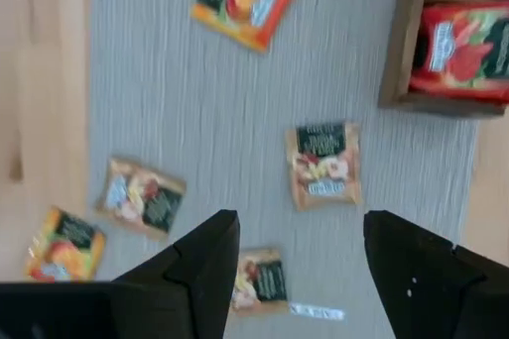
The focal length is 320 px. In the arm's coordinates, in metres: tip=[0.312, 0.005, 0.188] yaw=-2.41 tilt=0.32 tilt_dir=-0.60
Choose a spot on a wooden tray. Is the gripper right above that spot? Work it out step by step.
Wooden tray: at (410, 56)
Where the gripper would land: (298, 171)
Gap right in the picture ≈ 0.082 m
Gap up in the picture ≈ 0.092 m
Picture right, in the arm's axes = (cos(yaw), sin(yaw)) = (cos(-2.41), sin(-2.41)) = (-0.744, -0.668)
Picture up, in the arm's axes = (-sin(yaw), cos(yaw)) = (0.668, -0.744)
Move = gap right · picture right + gap up · picture up = 0.082 · (-0.744, -0.668) + 0.092 · (0.668, -0.744) = (0.000, -0.123) m
New position = tip + move = (0.312, 0.005) + (0.000, -0.123) = (0.312, -0.118) m
Length of the move = √(0.000² + (-0.123)²) = 0.123 m
Lined up (within 0.02 m)? 0.123 ≥ 0.02, so no
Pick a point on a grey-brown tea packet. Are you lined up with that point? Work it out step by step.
Grey-brown tea packet: at (325, 166)
Where the gripper would land: (298, 171)
Gap right in the picture ≈ 0.026 m
Gap up in the picture ≈ 0.005 m
Picture right, in the arm's axes = (cos(yaw), sin(yaw)) = (cos(-2.41), sin(-2.41)) = (-0.744, -0.668)
Picture up, in the arm's axes = (-sin(yaw), cos(yaw)) = (0.668, -0.744)
Move = gap right · picture right + gap up · picture up = 0.026 · (-0.744, -0.668) + 0.005 · (0.668, -0.744) = (-0.016, -0.021) m
New position = tip + move = (0.312, 0.005) + (-0.016, -0.021) = (0.296, -0.016) m
Length of the move = √((-0.016)² + (-0.021)²) = 0.026 m
Lined up (within 0.02 m)? 0.026 ≥ 0.02, so no
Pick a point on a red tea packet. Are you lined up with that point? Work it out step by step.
Red tea packet: at (482, 46)
Where the gripper would land: (298, 171)
Gap right in the picture ≈ 0.129 m
Gap up in the picture ≈ 0.095 m
Picture right, in the arm's axes = (cos(yaw), sin(yaw)) = (cos(-2.41), sin(-2.41)) = (-0.744, -0.668)
Picture up, in the arm's axes = (-sin(yaw), cos(yaw)) = (0.668, -0.744)
Move = gap right · picture right + gap up · picture up = 0.129 · (-0.744, -0.668) + 0.095 · (0.668, -0.744) = (-0.033, -0.157) m
New position = tip + move = (0.312, 0.005) + (-0.033, -0.157) = (0.279, -0.152) m
Length of the move = √((-0.033)² + (-0.157)²) = 0.160 m
Lined up (within 0.02 m)? 0.160 ≥ 0.02, so no
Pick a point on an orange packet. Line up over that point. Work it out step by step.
Orange packet: at (246, 9)
Where the gripper would land: (298, 171)
Gap right in the picture ≈ -0.048 m
Gap up in the picture ≈ 0.148 m
Picture right, in the arm's axes = (cos(yaw), sin(yaw)) = (cos(-2.41), sin(-2.41)) = (-0.744, -0.668)
Picture up, in the arm's axes = (-sin(yaw), cos(yaw)) = (0.668, -0.744)
Move = gap right · picture right + gap up · picture up = -0.048 · (-0.744, -0.668) + 0.148 · (0.668, -0.744) = (0.135, -0.078) m
New position = tip + move = (0.312, 0.005) + (0.135, -0.078) = (0.447, -0.073) m
Length of the move = √(0.135² + (-0.078)²) = 0.156 m
Lined up before the move (within 0.02 m)? 0.156 ≥ 0.02, so no
